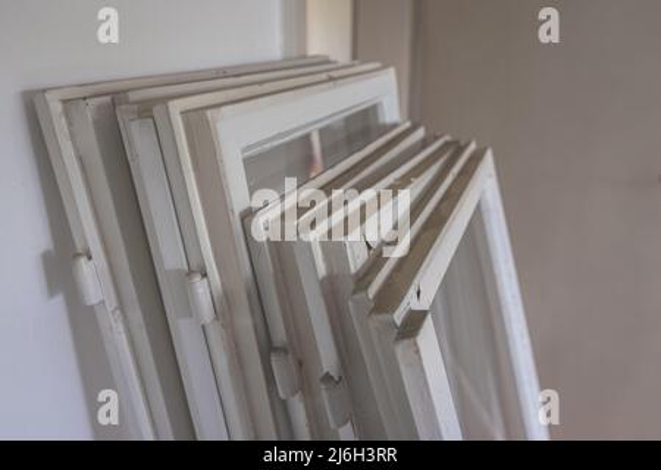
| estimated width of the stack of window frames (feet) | 3.1 |
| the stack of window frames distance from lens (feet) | 3.9 |
